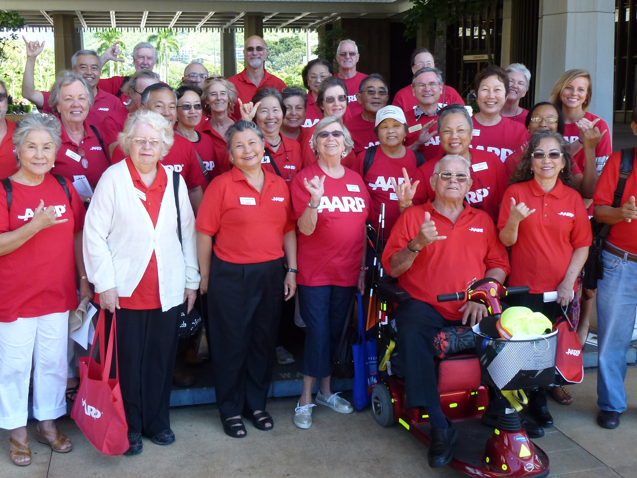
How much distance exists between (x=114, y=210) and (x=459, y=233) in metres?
1.85

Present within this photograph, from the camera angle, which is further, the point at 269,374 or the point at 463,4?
the point at 463,4

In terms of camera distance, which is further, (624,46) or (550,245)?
(624,46)

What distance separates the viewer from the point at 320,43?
29.4 metres

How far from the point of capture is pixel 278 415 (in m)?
3.97

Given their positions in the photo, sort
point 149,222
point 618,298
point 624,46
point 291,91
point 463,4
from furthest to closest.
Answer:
point 624,46
point 463,4
point 291,91
point 618,298
point 149,222

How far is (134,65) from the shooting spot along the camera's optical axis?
5449mm

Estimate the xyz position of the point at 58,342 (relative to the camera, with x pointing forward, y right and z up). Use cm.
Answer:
(338, -140, -56)

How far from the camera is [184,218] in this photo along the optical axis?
3.49 metres

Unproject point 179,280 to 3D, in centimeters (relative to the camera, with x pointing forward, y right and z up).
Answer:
(342, -75, -23)

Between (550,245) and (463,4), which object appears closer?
(550,245)

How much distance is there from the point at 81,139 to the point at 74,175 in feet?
0.86

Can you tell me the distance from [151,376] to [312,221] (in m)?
1.23

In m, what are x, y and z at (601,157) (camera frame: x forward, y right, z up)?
(4.52, 1.95, 0.56)

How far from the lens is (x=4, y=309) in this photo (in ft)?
10.4

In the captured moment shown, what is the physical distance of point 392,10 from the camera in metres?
28.1

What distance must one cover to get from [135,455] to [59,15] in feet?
88.4

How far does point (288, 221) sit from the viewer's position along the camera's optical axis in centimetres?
374

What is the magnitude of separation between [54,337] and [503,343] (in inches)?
89.4

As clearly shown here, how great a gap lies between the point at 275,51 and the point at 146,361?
74.8 m

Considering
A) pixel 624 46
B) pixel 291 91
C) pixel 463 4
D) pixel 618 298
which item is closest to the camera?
pixel 618 298

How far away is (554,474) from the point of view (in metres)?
3.36

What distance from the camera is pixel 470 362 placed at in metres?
3.52
